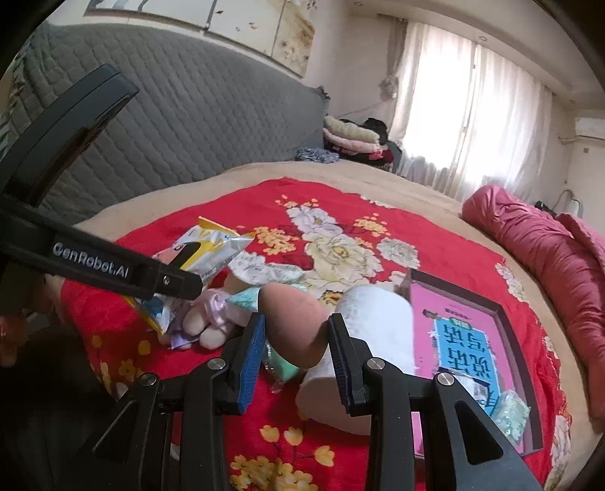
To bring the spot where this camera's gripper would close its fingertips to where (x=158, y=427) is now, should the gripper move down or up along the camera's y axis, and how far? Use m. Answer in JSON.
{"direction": "down", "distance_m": 0.016}

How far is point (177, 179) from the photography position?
65.2 cm

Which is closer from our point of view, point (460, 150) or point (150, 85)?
point (150, 85)

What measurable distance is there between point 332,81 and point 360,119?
0.59 m

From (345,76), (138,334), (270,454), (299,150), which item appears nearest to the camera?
(270,454)

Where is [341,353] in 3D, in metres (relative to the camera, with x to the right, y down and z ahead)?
(0.017, 0.038, 0.088)

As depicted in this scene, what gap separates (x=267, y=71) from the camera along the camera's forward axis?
36.29 inches

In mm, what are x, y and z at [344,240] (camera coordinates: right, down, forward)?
(99, -40, 492)

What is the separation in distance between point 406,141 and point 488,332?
2.65 metres

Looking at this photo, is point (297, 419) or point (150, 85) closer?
point (297, 419)

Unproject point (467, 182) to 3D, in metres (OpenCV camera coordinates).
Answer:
(2.014, -0.910, 2.147)

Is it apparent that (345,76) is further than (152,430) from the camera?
Yes

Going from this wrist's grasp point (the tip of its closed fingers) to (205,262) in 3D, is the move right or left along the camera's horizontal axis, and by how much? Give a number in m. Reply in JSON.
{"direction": "left", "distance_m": 0.066}

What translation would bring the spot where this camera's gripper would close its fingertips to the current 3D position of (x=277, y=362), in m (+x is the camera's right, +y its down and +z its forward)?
(-0.020, 0.055, 0.064)

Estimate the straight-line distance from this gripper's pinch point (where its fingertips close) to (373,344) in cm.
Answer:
6.9

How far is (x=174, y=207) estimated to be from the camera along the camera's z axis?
473mm

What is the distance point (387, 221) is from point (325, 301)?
418 mm

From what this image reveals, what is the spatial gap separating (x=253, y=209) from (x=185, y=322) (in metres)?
0.36

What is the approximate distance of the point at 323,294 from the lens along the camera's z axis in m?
0.31

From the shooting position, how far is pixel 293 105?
1.22 metres

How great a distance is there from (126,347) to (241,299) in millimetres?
145

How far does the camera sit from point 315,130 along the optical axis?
1567mm

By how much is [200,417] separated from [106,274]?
6.2cm

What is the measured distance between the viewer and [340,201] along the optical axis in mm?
682

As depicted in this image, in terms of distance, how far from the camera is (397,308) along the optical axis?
0.21 m

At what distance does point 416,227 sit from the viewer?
24.68 inches

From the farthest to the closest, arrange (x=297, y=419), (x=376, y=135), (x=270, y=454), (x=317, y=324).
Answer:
(x=376, y=135), (x=297, y=419), (x=270, y=454), (x=317, y=324)
